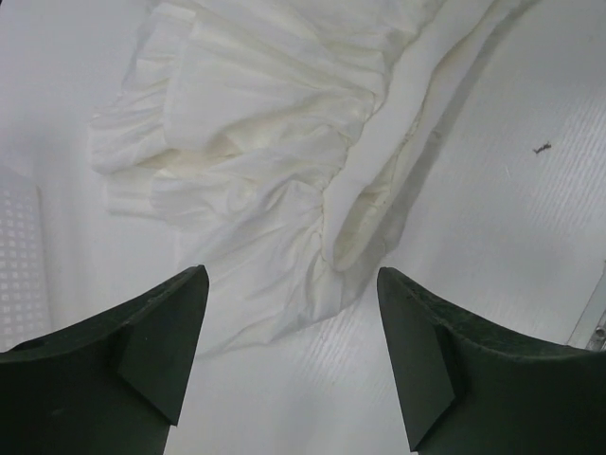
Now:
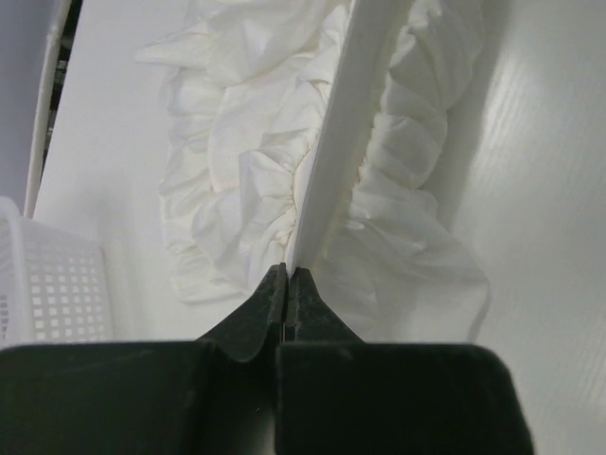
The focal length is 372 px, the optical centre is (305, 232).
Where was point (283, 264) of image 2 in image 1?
moved
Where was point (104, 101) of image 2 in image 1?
[41, 37]
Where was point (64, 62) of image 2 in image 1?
out of view
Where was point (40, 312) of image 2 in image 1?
out of view
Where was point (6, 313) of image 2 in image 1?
out of view
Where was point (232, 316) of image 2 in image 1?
on the gripper
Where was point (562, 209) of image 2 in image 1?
[453, 186]
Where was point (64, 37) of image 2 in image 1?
out of view
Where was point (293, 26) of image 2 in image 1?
out of view
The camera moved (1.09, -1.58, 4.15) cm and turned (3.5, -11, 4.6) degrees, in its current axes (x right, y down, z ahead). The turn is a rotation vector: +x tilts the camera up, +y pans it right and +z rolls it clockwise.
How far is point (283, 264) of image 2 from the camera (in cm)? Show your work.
Match in image 1: it moved, so can't triangulate
Depth ~ 14.6 cm
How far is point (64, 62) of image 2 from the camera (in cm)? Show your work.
Match in image 1: out of view, so can't triangulate
Depth ~ 53.9 cm
